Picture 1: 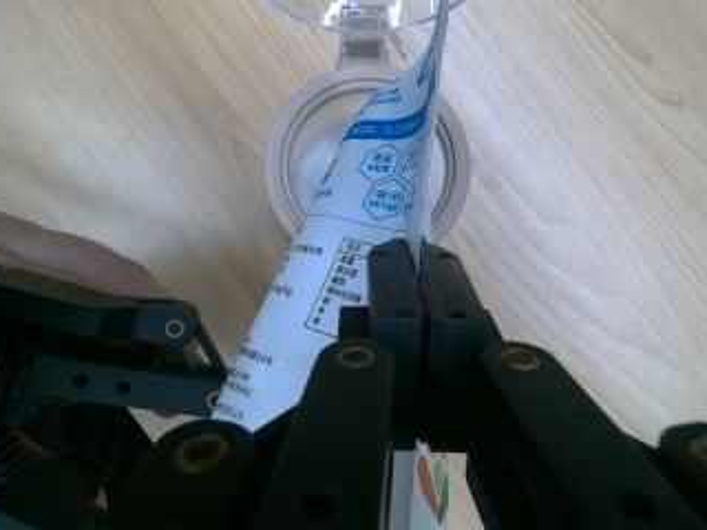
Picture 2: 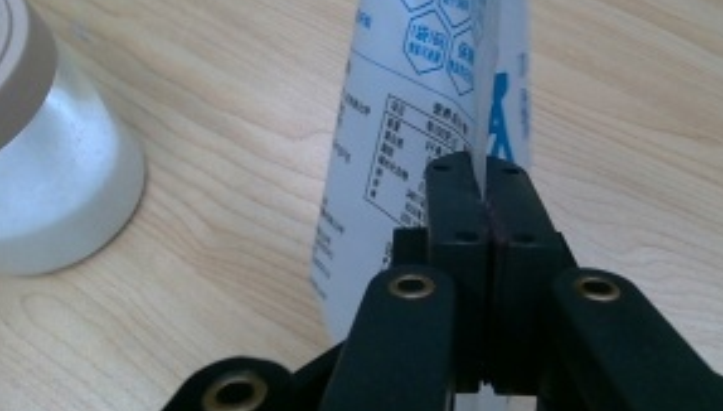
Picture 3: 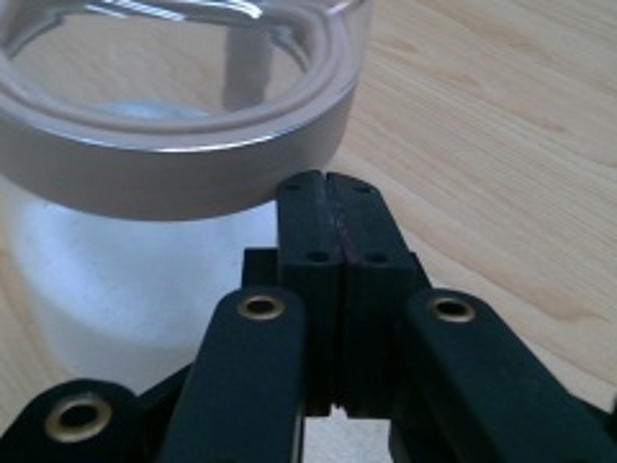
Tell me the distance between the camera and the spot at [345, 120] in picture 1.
7.5 in
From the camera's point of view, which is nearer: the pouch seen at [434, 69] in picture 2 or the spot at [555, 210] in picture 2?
the pouch seen at [434, 69] in picture 2
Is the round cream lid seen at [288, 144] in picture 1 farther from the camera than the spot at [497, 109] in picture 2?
yes
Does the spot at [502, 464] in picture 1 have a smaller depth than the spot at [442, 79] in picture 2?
yes
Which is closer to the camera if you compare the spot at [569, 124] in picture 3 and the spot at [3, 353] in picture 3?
the spot at [3, 353] in picture 3
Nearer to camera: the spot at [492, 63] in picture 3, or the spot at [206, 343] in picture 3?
the spot at [206, 343] in picture 3
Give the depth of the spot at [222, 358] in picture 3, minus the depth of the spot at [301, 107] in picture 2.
-8.1 in
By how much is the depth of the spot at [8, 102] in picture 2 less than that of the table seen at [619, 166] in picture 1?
4.1 in
